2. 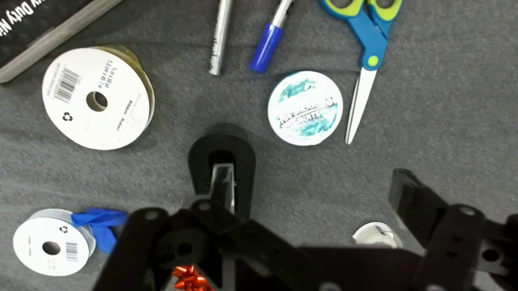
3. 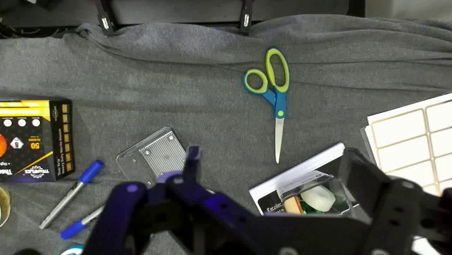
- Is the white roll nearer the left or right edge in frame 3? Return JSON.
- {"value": "right"}
